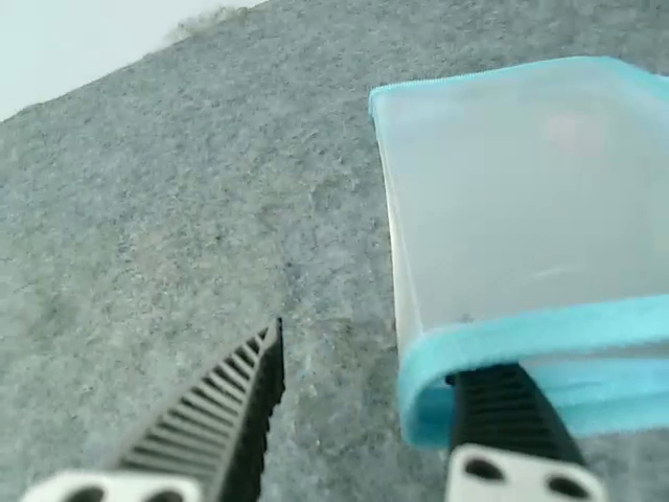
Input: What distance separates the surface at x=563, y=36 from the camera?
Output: 25.3 centimetres
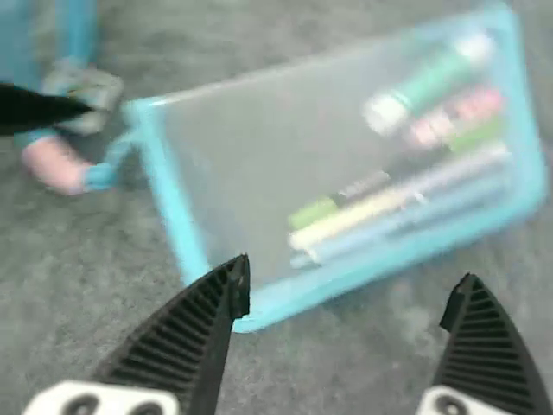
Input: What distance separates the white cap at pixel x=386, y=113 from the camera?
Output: 22.8 centimetres
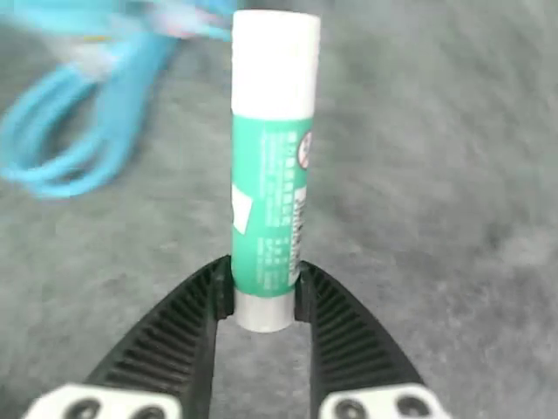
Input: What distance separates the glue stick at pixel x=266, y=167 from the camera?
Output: 10.5 centimetres
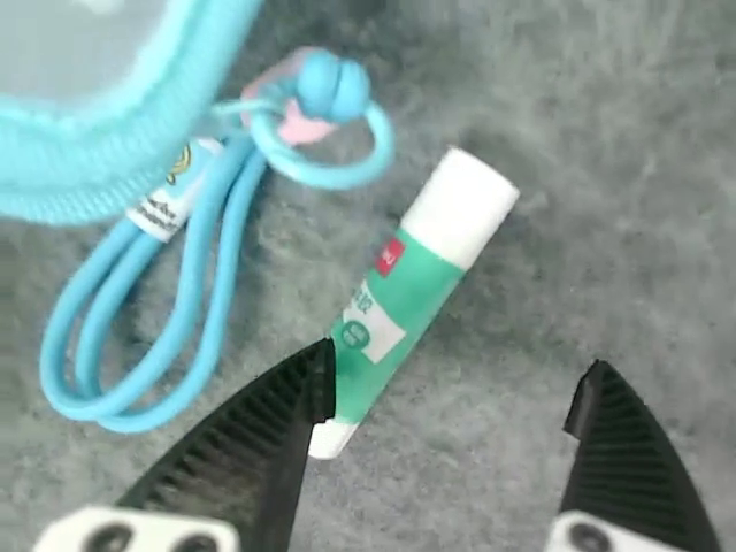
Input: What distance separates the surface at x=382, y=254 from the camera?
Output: 13.1 centimetres
